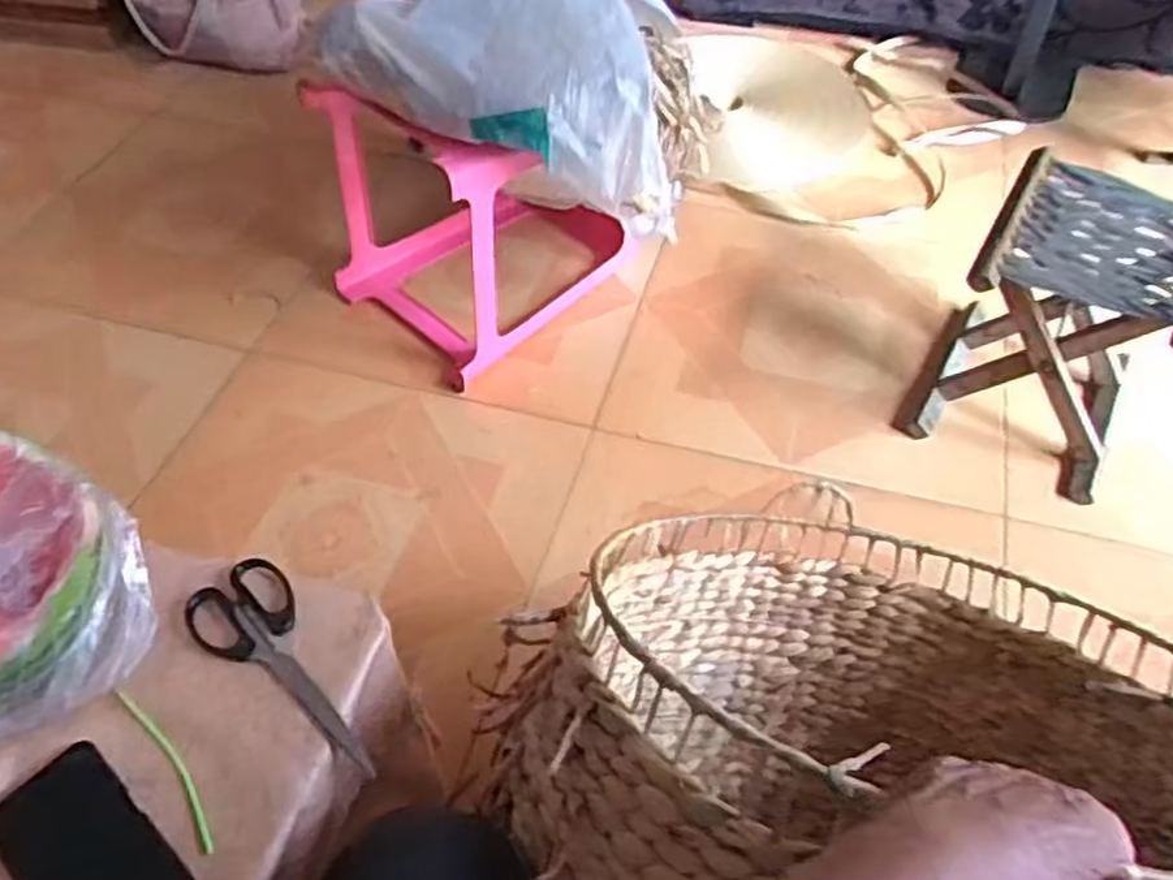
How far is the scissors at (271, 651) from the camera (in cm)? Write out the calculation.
Edge pixels: (265, 559), (365, 778)
True size across the view ≈ 17.4 cm
Apparent size = √((365 - 265)² + (778 - 559)²) = 241 px
Focal length ≈ 890 px
Distance = focal length · true size / apparent size = 890 · 17.4 / 241 = 64.3 cm
